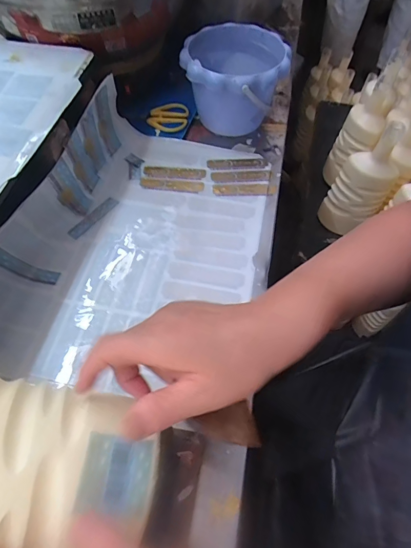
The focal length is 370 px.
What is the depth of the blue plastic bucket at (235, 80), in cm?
57.4
